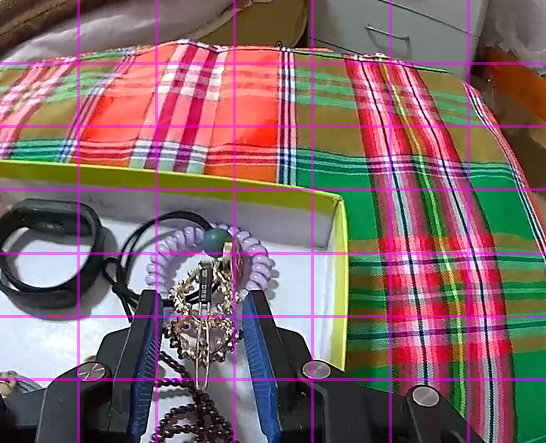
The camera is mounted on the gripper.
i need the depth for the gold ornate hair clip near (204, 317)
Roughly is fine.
133 mm
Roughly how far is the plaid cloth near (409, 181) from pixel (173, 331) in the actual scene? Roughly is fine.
148 mm
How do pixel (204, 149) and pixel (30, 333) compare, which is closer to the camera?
pixel (30, 333)
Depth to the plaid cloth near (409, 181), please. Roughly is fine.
197 mm
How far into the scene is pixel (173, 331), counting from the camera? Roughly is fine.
128 mm
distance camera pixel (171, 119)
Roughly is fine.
212 mm
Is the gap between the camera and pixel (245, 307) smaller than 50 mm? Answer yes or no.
no
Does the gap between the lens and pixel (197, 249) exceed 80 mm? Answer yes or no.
yes
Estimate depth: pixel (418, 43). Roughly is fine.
655 mm
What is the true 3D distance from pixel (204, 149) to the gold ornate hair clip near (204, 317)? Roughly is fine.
107 mm
